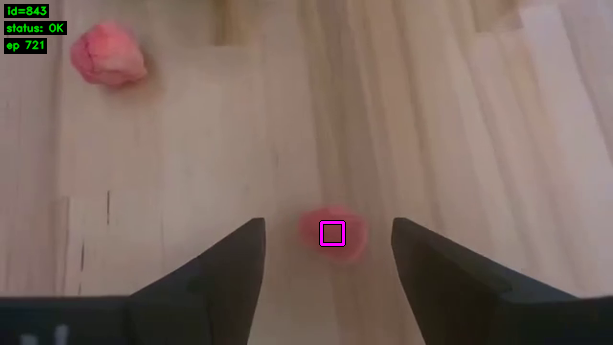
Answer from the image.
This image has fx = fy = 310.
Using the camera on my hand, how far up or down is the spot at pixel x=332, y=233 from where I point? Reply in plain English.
6 mm down.
